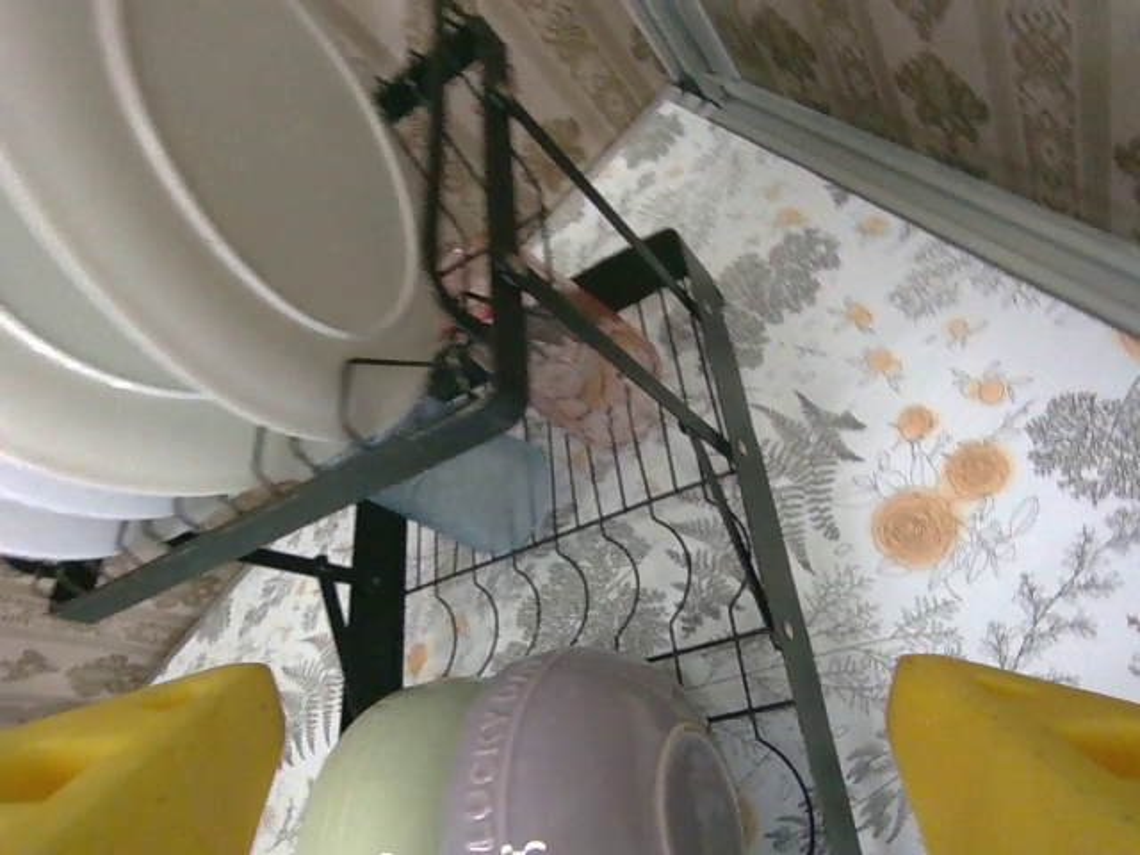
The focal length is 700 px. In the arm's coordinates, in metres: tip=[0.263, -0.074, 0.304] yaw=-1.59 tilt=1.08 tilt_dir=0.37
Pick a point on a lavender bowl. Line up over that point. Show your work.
Lavender bowl: pixel (590, 757)
Where the gripper would land: (964, 773)
Offset right in the picture ≈ -0.097 m
Offset up in the picture ≈ 0.004 m
Picture right, in the arm's axes = (cos(yaw), sin(yaw)) = (cos(-1.59), sin(-1.59)) = (-0.019, -1.000)
Picture up, in the arm's axes = (-sin(yaw), cos(yaw)) = (1.000, -0.019)
Move = offset right × picture right + offset up × picture up = -0.097 × (-0.019, -1.000) + 0.004 × (1.000, -0.019) = (0.006, 0.097) m
Target = tip + move = (0.263, -0.074) + (0.006, 0.097) = (0.269, 0.023) m
Distance to move = √(0.006² + 0.097²) = 0.097 m
Lined up already (within 0.02 m)? 0.097 ≥ 0.02, so no
